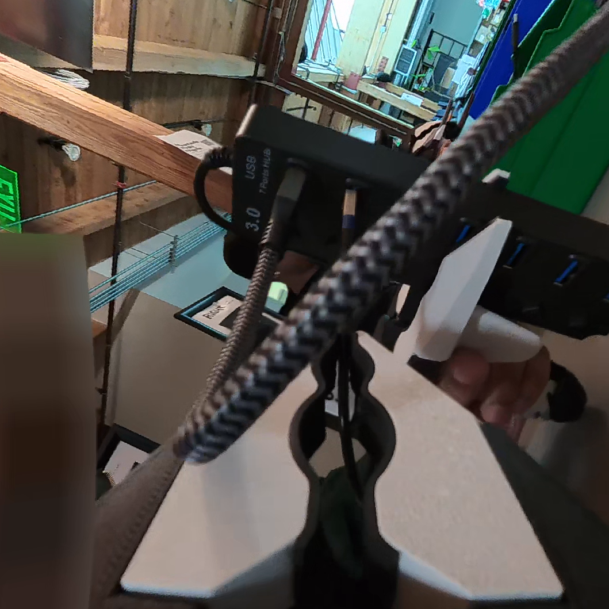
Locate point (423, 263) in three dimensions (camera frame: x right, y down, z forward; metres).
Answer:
(0.051, -0.015, 0.193)

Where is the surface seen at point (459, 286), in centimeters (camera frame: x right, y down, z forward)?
(6.1, -0.5, 17.6)

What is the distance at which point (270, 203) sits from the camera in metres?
0.192

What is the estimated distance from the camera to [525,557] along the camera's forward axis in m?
0.060

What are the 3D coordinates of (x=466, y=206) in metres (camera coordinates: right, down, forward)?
(0.061, -0.034, 0.174)

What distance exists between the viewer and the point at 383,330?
0.881ft

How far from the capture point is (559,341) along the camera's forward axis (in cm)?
33.3

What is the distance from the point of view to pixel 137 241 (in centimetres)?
526.1

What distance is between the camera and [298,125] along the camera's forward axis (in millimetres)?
179

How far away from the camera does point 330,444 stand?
3.298 meters

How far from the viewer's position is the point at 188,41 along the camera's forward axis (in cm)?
502.8

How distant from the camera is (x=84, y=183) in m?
4.307
